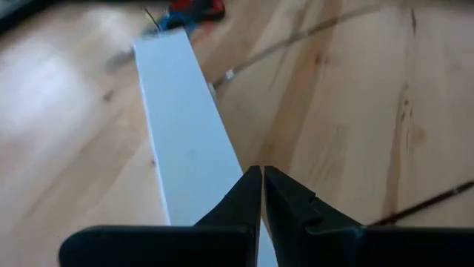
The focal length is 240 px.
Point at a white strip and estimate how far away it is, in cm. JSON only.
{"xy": [200, 170], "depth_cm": 14.2}
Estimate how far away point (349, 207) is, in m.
0.194
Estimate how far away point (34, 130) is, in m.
0.242
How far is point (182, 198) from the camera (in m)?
0.134
